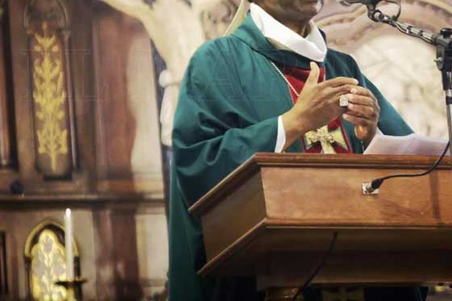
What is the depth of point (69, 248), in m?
12.031
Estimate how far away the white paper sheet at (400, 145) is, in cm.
720.7
